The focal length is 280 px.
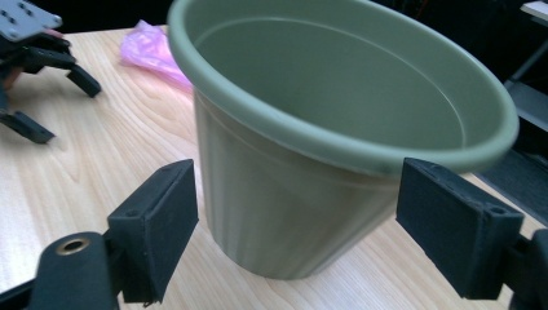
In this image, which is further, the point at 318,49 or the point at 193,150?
the point at 193,150

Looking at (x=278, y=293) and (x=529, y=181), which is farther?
(x=529, y=181)

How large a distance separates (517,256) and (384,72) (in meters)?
0.232

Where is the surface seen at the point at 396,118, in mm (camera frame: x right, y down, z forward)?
(112, -34, 256)

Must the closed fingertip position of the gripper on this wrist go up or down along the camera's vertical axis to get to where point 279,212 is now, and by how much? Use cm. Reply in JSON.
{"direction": "down", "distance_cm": 2.9}

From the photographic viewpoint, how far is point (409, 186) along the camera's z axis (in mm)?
90

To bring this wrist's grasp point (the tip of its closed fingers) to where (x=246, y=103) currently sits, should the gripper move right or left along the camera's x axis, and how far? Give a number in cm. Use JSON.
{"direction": "left", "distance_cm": 2.0}

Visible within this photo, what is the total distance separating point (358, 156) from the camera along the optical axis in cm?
11.9

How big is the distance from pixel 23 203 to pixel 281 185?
0.265 metres

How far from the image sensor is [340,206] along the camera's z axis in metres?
0.155

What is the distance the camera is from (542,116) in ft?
4.840

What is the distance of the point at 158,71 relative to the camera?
43.9 centimetres

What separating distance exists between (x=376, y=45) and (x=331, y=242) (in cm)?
18.6

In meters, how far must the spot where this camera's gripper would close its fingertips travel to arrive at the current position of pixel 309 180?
0.033

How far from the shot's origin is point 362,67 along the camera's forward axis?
27.4 cm

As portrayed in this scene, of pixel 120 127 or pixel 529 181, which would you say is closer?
pixel 120 127

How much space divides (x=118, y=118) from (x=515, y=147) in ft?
7.169

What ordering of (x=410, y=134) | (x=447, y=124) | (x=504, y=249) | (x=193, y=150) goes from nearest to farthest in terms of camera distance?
(x=504, y=249) < (x=447, y=124) < (x=410, y=134) < (x=193, y=150)

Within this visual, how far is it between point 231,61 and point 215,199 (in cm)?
11.9

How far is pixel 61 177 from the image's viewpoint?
288 millimetres

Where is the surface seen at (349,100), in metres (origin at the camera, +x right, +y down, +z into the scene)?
(0.078, -0.056, 0.286)

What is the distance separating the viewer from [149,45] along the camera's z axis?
17.53 inches

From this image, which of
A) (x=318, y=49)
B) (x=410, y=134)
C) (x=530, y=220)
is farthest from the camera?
(x=530, y=220)

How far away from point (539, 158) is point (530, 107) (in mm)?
397

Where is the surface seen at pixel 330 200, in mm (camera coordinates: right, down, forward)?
(31, 25, 152)

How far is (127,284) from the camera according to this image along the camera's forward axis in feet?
0.218

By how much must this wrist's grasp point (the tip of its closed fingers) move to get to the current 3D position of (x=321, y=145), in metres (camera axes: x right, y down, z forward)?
(0.011, -0.011, 0.006)
